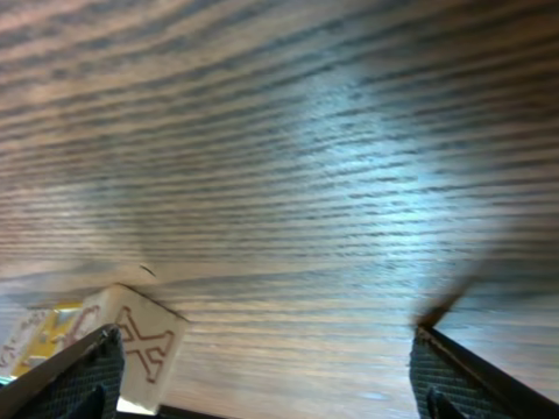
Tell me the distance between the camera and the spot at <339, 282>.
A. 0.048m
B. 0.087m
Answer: B.
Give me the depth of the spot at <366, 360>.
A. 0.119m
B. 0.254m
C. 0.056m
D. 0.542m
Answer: A.
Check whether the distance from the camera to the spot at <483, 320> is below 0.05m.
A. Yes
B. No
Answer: B.
